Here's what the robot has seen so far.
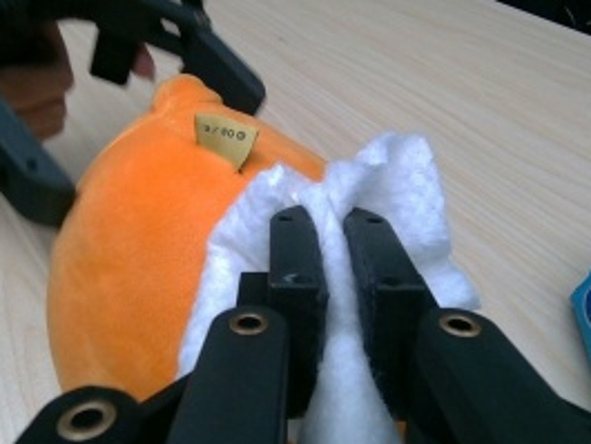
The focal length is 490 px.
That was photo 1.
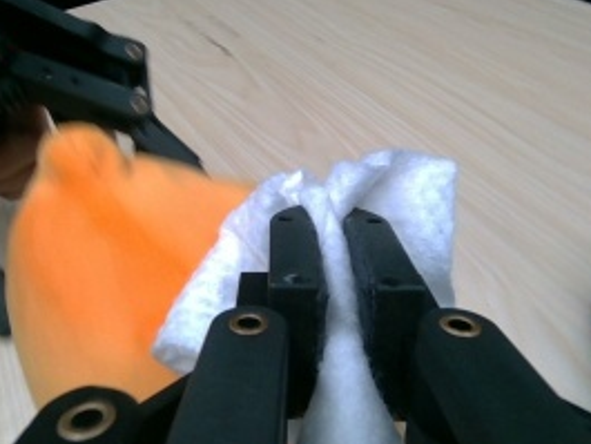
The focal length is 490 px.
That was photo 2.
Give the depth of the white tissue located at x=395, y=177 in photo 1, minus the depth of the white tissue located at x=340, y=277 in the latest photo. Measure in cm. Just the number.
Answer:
3.3
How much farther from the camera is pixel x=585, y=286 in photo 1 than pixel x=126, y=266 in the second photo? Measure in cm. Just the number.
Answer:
11.4
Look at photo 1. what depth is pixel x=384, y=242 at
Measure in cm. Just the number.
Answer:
8.9
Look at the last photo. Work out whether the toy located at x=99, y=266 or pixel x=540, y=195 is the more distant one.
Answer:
pixel x=540, y=195
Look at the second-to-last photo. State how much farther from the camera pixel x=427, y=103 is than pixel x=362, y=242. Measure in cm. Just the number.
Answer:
27.8
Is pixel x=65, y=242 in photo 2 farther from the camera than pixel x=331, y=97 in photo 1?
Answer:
no
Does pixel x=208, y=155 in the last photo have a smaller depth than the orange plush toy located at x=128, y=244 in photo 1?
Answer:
no
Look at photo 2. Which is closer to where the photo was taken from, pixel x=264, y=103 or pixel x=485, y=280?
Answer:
pixel x=485, y=280
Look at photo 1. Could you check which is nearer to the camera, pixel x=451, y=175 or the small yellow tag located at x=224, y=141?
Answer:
small yellow tag located at x=224, y=141
